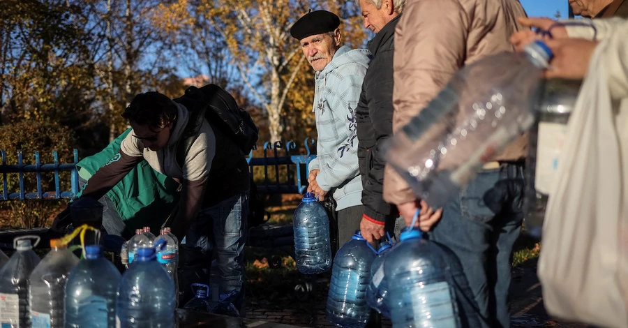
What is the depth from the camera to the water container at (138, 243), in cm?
358.3
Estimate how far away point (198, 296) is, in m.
3.877
